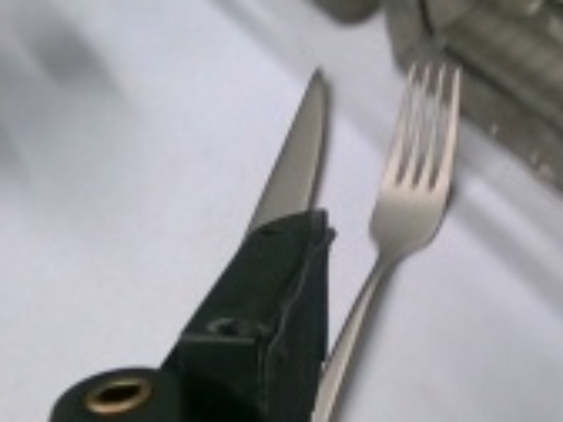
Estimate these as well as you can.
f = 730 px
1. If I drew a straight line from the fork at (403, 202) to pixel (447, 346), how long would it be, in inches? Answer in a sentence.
The Euclidean distance from the fork at (403, 202) to pixel (447, 346) measures 2.1 inches.
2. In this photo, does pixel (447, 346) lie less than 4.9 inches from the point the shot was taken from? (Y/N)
N
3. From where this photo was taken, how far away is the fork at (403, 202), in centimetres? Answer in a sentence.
The depth of the fork at (403, 202) is 23.8 centimetres.
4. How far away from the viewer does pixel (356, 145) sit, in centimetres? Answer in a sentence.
The camera is separated from pixel (356, 145) by 26.2 centimetres.
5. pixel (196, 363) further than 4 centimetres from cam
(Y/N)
Y
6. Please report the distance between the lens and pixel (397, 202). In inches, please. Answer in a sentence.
Pixel (397, 202) has a depth from the camera of 9.4 inches.
